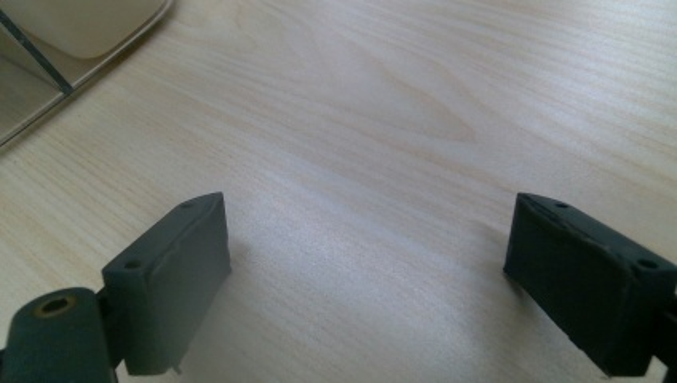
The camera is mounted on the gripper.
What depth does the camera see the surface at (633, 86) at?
Close to 13.7 cm.
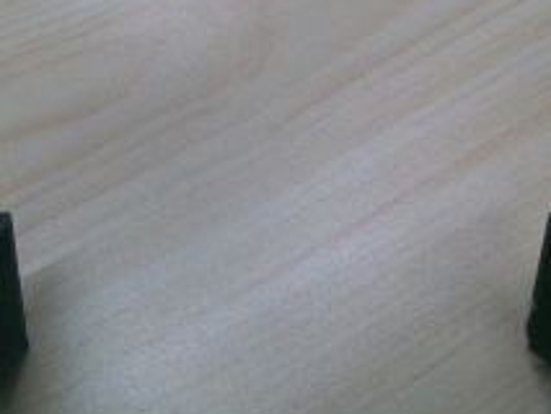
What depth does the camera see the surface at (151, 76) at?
Close to 15.1 cm.
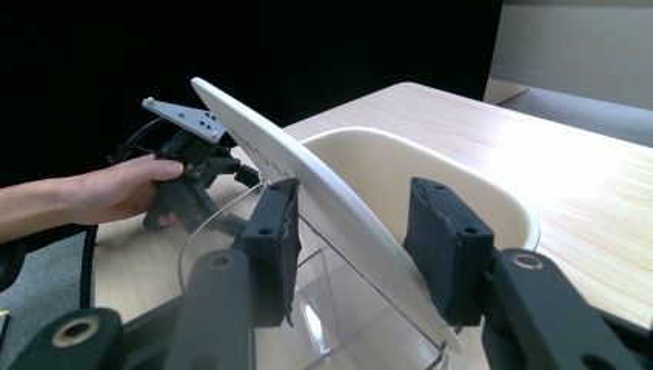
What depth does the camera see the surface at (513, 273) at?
Close to 6.4 cm.
